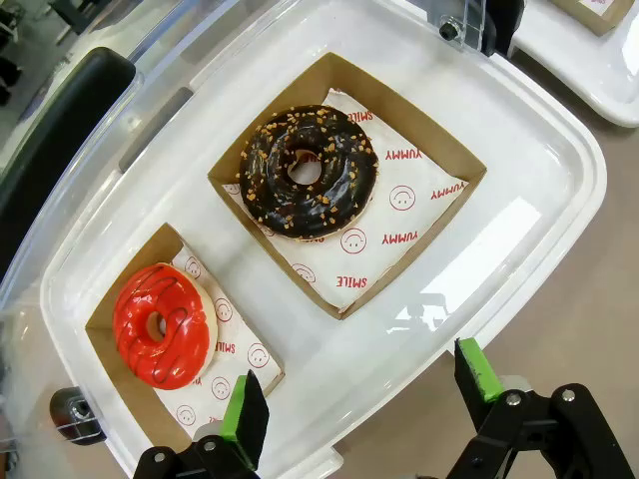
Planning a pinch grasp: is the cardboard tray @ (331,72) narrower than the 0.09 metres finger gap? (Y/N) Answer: N.
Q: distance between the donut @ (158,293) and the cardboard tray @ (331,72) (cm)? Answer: Around 20.8 centimetres.
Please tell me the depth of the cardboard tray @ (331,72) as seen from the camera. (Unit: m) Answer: Around 0.252 metres.
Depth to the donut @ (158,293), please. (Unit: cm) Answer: Around 24.1 centimetres.
